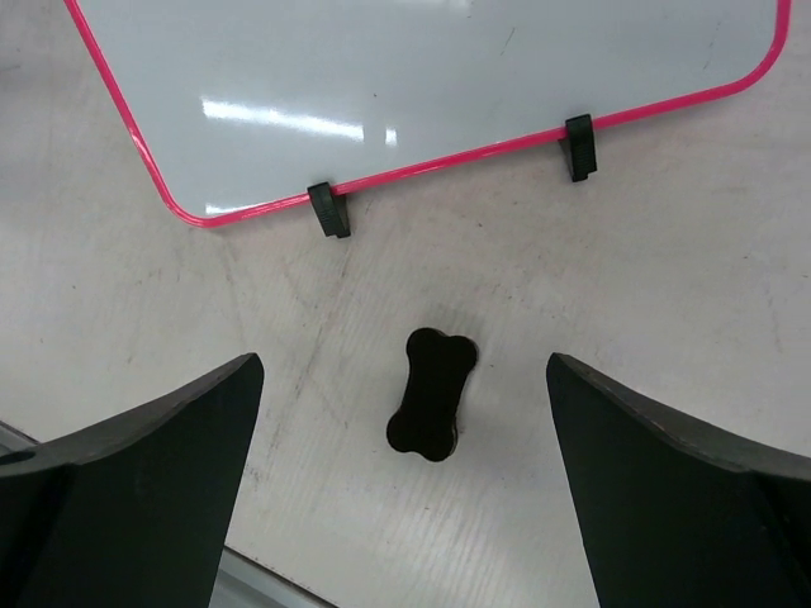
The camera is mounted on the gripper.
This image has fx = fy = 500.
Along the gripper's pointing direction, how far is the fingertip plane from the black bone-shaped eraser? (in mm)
56 mm
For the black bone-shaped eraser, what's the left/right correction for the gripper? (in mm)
15 mm right
